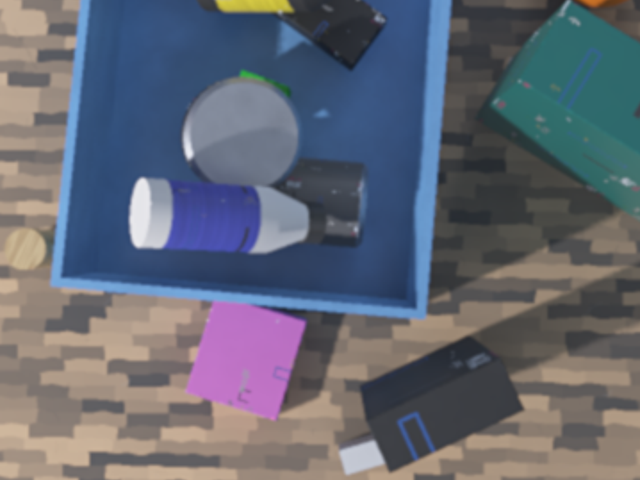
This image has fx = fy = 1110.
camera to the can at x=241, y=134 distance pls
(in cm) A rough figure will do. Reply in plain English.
The estimated depth of the can at x=241, y=134 from the camera is 78 cm.
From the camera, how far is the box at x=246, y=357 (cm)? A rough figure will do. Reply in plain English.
The depth at the box at x=246, y=357 is 87 cm.
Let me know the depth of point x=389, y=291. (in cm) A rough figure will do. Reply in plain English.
From the viewpoint of this photo, point x=389, y=291 is 89 cm away.
